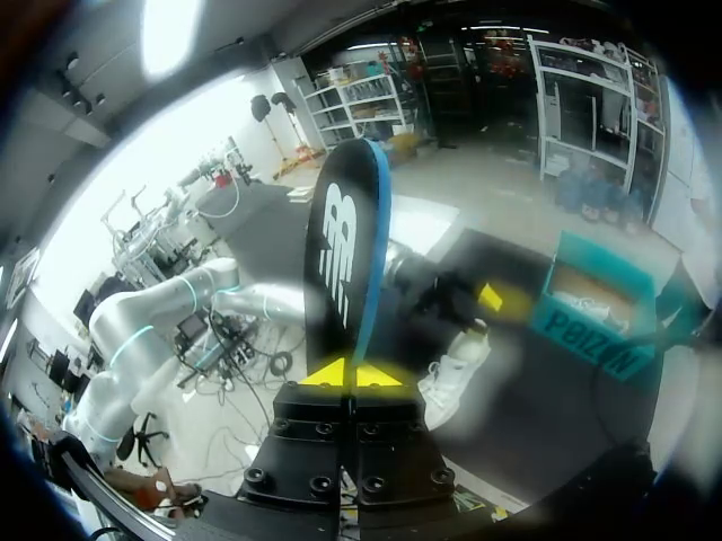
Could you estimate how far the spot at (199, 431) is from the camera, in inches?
About 53.0 inches.

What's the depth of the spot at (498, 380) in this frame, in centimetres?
Estimated at 47.2 centimetres.

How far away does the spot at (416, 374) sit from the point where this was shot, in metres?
The depth is 0.567 metres.

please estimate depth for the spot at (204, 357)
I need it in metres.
It's roughly 1.664 metres from the lens.

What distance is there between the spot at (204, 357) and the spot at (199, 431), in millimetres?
Just about 675 millimetres.

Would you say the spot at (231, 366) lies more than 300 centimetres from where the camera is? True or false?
false

